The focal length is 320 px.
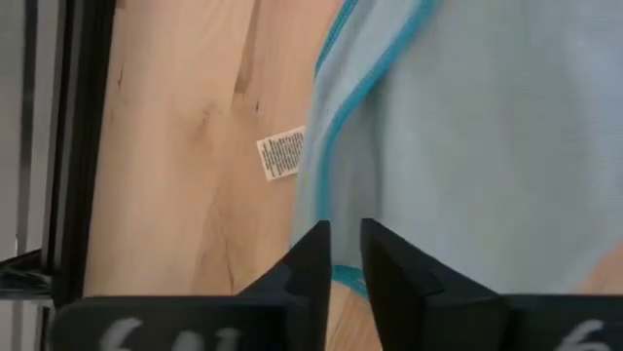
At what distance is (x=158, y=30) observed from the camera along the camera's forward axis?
191 millimetres

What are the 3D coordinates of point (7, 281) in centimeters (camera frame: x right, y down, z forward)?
(-22.7, 7.6, 23.1)

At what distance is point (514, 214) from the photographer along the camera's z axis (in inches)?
5.89

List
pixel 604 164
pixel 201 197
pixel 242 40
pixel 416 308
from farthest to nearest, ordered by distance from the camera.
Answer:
pixel 201 197
pixel 242 40
pixel 604 164
pixel 416 308

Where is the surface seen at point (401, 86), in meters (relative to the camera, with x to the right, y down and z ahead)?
(0.042, -0.045, 0.153)

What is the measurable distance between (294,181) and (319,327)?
4.68 inches

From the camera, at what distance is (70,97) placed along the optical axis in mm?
201

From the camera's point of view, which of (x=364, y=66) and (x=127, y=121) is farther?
(x=127, y=121)

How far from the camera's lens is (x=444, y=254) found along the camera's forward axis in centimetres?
16.2

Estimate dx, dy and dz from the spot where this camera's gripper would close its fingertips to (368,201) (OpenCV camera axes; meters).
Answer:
(0.019, -0.007, 0.059)

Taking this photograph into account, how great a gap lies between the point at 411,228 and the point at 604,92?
0.101 meters

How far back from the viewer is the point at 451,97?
0.148 metres

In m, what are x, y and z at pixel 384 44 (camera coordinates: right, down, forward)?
(0.034, -0.064, 0.150)

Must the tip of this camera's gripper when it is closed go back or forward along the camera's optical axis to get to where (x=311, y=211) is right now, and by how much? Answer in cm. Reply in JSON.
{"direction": "forward", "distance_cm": 6.7}

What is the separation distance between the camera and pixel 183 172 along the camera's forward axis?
204 mm

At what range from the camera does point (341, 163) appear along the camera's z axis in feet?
0.552

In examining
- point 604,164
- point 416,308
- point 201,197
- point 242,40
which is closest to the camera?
point 416,308

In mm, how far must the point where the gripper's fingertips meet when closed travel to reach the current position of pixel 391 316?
39

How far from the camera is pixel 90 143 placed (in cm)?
21.6

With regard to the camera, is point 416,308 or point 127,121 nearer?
point 416,308

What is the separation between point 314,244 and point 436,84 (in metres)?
0.106

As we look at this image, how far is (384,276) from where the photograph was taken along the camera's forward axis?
0.256ft

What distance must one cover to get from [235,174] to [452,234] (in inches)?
5.00

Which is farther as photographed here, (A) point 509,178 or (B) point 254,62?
(B) point 254,62

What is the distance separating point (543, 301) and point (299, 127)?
151mm

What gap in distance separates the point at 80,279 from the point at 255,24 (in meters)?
0.236

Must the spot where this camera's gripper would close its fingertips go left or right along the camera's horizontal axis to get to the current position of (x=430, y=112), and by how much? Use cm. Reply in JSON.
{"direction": "right", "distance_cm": 4.6}
